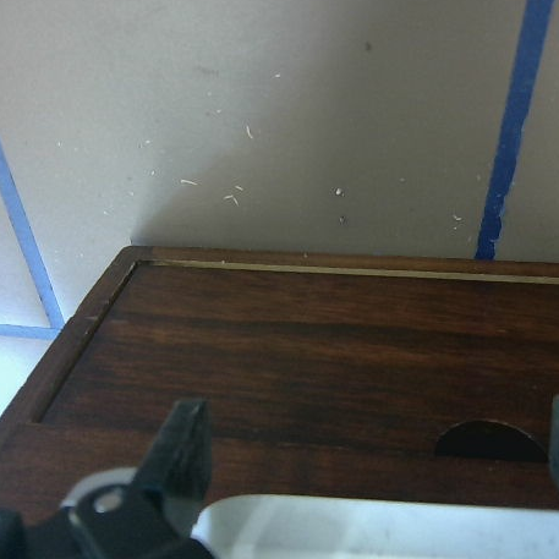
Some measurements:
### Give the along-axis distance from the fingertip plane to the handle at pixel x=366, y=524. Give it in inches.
1 inch

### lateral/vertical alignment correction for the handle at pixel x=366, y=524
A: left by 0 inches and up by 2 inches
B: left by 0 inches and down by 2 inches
B

